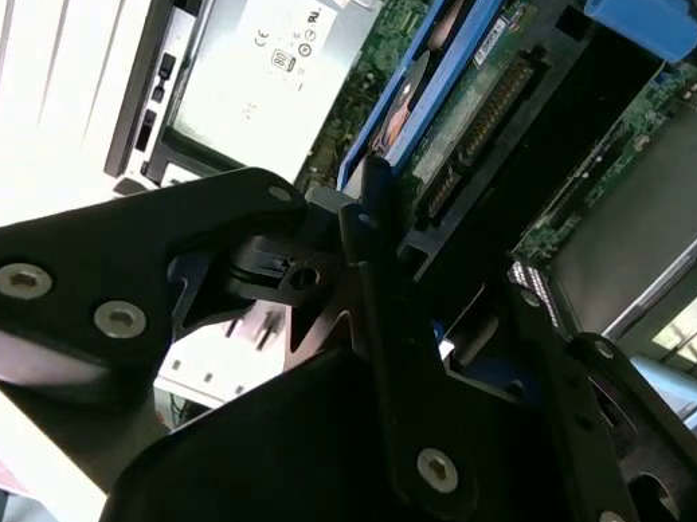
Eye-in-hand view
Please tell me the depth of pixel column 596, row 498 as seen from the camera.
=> 7.3 cm.
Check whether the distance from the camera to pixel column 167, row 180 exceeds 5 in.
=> Yes.
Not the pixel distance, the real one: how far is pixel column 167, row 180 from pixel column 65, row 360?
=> 26.2 cm.
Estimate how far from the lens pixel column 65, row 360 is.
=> 6.6 cm.
